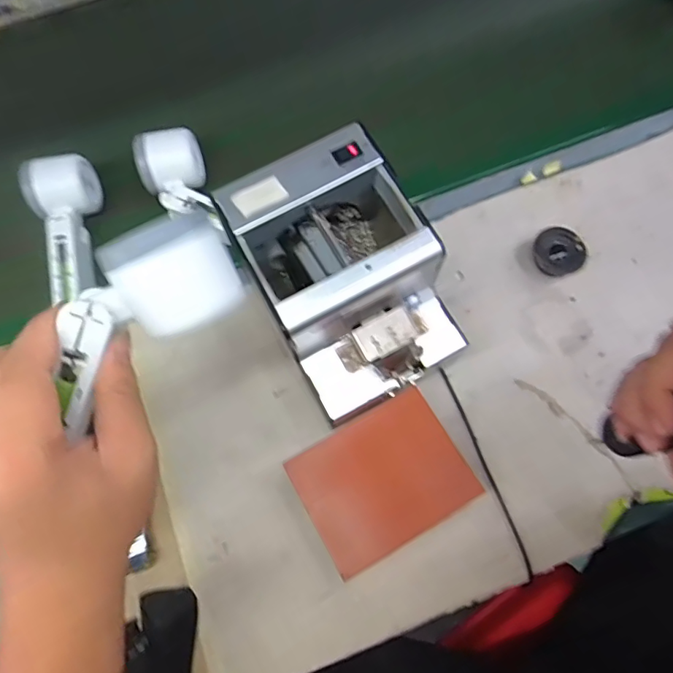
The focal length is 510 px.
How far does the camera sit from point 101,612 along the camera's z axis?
24.6 centimetres

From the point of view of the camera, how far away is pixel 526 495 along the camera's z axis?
430mm

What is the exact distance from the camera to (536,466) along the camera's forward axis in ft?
1.43

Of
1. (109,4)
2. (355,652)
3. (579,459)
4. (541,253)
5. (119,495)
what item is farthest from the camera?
(109,4)

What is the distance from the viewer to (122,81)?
0.70m

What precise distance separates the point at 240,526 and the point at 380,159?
12.64 inches

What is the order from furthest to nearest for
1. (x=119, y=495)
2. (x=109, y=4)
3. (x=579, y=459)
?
(x=109, y=4)
(x=579, y=459)
(x=119, y=495)

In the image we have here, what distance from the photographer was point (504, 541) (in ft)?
1.38

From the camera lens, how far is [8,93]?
65.4cm

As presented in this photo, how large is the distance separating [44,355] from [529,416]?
1.257ft

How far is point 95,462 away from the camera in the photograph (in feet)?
0.80

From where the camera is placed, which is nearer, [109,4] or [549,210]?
[549,210]

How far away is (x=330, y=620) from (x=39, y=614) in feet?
0.81

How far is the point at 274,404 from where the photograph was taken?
46.6 centimetres

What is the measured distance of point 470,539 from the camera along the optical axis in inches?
16.80

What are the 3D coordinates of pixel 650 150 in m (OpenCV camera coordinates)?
(0.336, -0.199, 0.540)

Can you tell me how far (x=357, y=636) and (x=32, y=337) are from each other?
33.6 centimetres

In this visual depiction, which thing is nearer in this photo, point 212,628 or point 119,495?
point 119,495

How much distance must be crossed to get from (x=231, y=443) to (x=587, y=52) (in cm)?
74.7

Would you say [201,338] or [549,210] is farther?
[549,210]

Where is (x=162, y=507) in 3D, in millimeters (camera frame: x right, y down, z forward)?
(-153, 150, 443)

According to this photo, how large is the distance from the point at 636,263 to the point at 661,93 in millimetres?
349

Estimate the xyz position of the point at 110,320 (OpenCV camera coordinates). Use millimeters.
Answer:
(-111, -8, 248)
